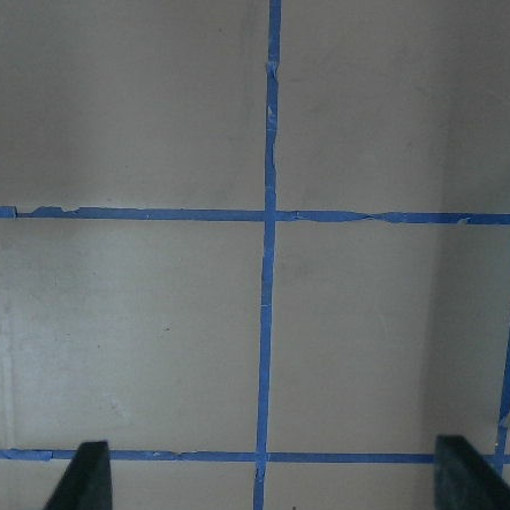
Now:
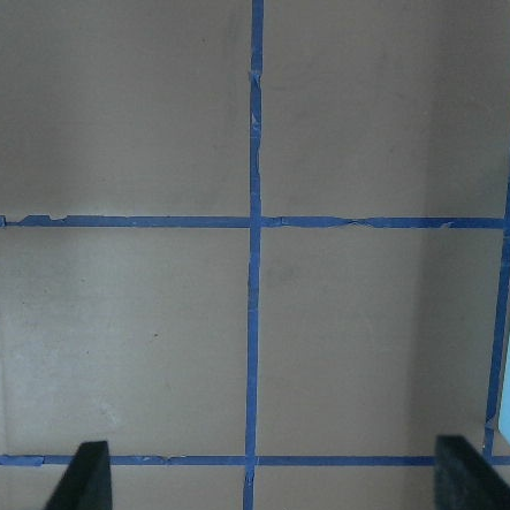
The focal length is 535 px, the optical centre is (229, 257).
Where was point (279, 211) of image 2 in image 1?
[294, 205]
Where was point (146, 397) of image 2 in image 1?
[157, 392]
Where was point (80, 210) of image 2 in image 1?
[92, 201]
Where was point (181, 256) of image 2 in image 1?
[194, 249]
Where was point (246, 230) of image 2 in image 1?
[261, 224]
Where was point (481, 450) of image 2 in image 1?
[493, 448]
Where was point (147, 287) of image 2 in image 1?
[160, 280]
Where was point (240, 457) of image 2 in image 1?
[251, 454]
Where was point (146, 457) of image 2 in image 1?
[156, 453]
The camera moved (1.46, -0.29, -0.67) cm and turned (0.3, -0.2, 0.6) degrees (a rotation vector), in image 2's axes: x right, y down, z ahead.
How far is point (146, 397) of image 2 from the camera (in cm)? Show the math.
Same point in image 1: (157, 392)
Lens distortion: small
Corrected for the turn = (157, 392) rotated by (-0.3, 0.2, -0.6) degrees = (160, 396)
Parallax in x = 160 - 146 = 14 px
Pixels from centre = 160 - 229 = -69 px
Depth = (focal length * move right - pixels from centre * move ahead) / parallax = (535 * 1.46 - (-69) * (-0.67)) / 14 = (781.1 - 46.23) / 14 = 734.87 / 14 = 52.5 cm
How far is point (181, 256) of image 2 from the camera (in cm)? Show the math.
Same point in image 1: (194, 249)
Lens distortion: small
Corrected for the turn = (194, 249) rotated by (-0.3, 0.2, -0.6) degrees = (196, 252)
Parallax in x = 196 - 181 = 15 px
Pixels from centre = 196 - 229 = -33 px
Depth = (focal length * move right - pixels from centre * move ahead) / parallax = (535 * 1.46 - (-33) * (-0.67)) / 15 = (781.1 - 22.11) / 15 = 758.99 / 15 = 50.6 cm
